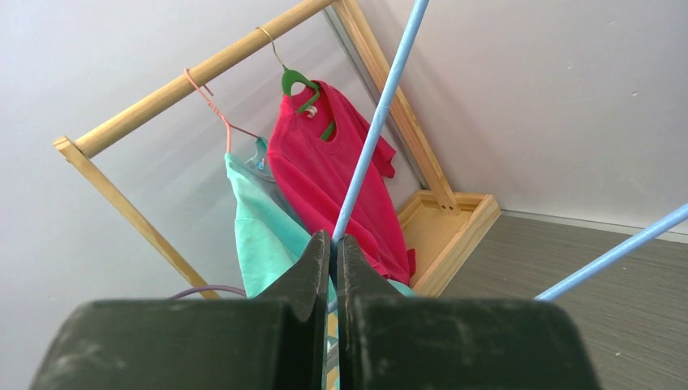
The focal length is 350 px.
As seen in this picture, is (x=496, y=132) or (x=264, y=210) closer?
(x=264, y=210)

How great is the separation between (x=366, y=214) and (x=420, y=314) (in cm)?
62.4

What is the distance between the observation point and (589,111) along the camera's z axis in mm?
519

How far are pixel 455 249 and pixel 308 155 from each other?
36.8cm

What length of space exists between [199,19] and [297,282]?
0.694 m

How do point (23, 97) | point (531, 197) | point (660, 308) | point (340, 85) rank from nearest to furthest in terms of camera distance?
point (660, 308) < point (23, 97) < point (531, 197) < point (340, 85)

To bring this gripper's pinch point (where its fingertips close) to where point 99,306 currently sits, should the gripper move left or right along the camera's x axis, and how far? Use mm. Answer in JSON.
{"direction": "left", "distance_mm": 20}

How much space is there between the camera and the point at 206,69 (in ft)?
1.725

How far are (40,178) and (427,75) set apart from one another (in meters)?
0.705

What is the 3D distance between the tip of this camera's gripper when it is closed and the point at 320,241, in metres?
0.020

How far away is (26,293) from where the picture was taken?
1.860 feet

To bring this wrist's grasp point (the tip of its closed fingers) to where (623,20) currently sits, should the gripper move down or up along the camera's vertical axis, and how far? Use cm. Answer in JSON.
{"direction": "up", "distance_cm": 23.5}

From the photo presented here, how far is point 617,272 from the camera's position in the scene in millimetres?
524

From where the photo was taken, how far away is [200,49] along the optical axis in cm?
64.3

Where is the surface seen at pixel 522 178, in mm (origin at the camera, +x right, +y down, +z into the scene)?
(365, -42, 696)

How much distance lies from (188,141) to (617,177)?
2.408 ft

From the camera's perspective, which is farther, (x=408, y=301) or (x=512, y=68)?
(x=512, y=68)

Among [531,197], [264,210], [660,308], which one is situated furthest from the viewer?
[531,197]

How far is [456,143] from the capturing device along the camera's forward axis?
767 mm

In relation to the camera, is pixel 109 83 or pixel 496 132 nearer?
pixel 109 83

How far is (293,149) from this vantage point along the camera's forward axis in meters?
0.511

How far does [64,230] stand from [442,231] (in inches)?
28.99

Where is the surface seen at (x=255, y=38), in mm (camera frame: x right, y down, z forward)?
(-136, -258, 561)

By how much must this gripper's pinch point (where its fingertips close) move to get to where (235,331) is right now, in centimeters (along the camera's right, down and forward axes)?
(-0.7, -0.6, -11.7)

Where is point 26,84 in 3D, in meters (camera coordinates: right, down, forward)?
(-0.480, -0.175, 0.532)

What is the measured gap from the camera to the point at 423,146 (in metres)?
0.767

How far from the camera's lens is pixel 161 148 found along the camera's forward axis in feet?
2.067
